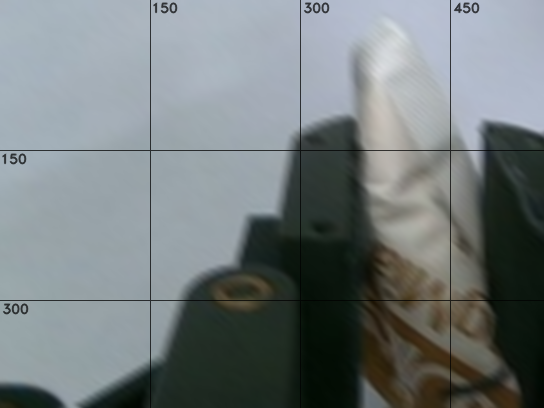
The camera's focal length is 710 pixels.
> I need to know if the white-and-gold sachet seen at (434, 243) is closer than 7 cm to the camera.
No.
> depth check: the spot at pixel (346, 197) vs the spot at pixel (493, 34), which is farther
spot at pixel (493, 34)
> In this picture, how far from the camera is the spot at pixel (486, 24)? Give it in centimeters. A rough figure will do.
15
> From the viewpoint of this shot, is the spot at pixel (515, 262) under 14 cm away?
Yes.
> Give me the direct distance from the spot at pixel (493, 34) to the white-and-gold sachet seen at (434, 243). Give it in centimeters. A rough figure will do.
7
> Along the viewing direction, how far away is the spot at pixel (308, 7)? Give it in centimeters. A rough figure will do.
15
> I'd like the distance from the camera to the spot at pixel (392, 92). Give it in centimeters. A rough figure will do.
9
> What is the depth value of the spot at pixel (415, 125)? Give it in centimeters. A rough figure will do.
9
